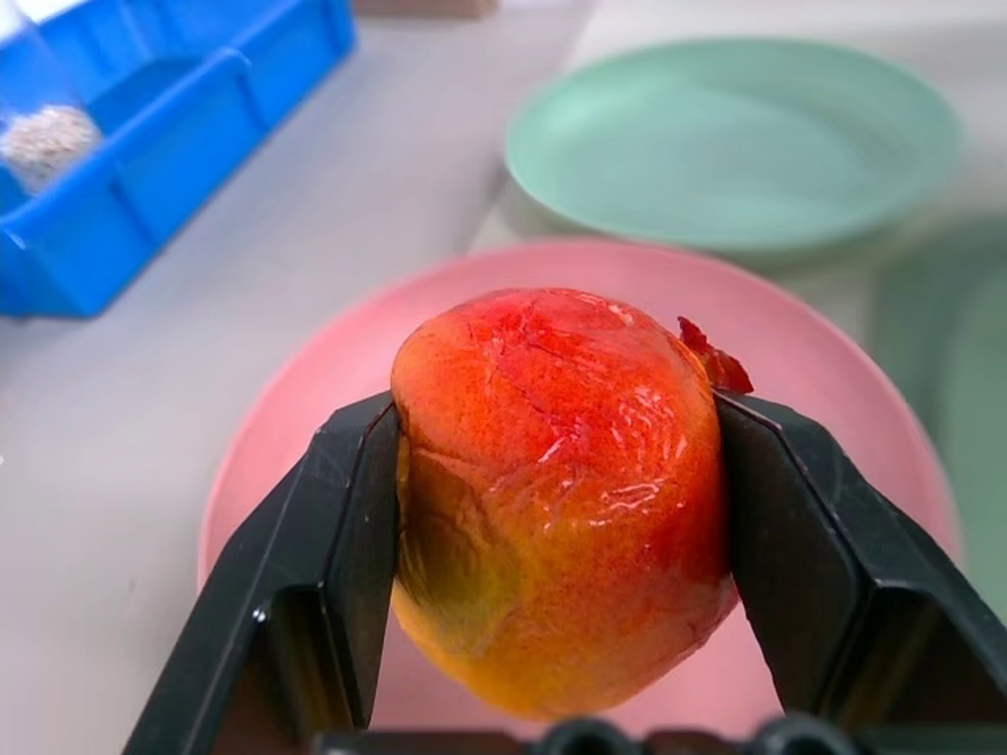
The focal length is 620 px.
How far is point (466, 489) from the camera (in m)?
0.082
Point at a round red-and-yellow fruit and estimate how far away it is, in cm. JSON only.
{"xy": [559, 488], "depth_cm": 7.9}
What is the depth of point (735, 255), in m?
0.228
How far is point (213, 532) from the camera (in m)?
0.170
